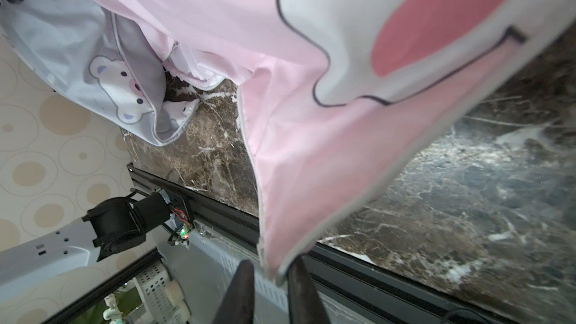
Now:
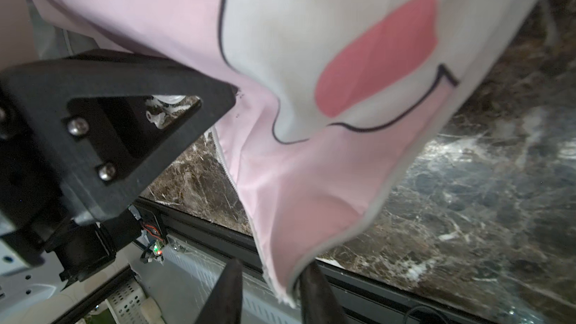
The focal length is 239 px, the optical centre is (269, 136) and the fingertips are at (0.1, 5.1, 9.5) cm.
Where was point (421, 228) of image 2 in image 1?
[467, 226]
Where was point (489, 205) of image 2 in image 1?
[554, 203]
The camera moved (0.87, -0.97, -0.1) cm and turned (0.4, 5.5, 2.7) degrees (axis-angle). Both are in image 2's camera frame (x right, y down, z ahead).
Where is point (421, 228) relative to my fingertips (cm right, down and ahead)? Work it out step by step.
In image 1: (467, 226)
Lens distortion: small
Corrected for the turn = (467, 226) rotated by (-0.4, -5.5, -2.7) degrees = (435, 213)
Shift in y = 213 − 228 = -15 px
Pixels from centre = 213 − 136 = 77 px
Depth = (focal length × move down − pixels from centre × move ahead) ÷ shift = (239 × (-0.97) − 77 × (-0.1)) ÷ (-15) = (-231.83 − (-7.7)) ÷ (-15) = -224.13 ÷ (-15) = 14.9 cm
Right of the camera ≈ 9.5 cm
Down from the camera ≈ 5.4 cm
Offset = (right, down, depth) − fingertips = (9.5, 5.4, 14.9) − (0.1, 5.1, 9.5) = (9.4, 0.3, 5.4) cm
Is that point where the fingertips would close? no
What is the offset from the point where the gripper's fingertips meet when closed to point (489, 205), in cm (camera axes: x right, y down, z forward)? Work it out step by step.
In image 1: (554, 203)
Lens distortion: small
Corrected for the turn = (554, 203) rotated by (-0.4, -5.5, -2.7) degrees = (507, 186)
Shift in y = 186 − 205 = -19 px
Pixels from centre = 186 − 136 = 50 px
Depth = (focal length × move down − pixels from centre × move ahead) ÷ shift = (239 × (-0.97) − 50 × (-0.1)) ÷ (-19) = (-231.83 − (-5)) ÷ (-19) = -226.83 ÷ (-19) = 11.9 cm
Right of the camera ≈ 11.0 cm
Down from the camera ≈ 3.2 cm
Offset = (right, down, depth) − fingertips = (11.0, 3.2, 11.9) − (0.1, 5.1, 9.5) = (10.9, -1.9, 2.4) cm
Is that point where the fingertips would close? no
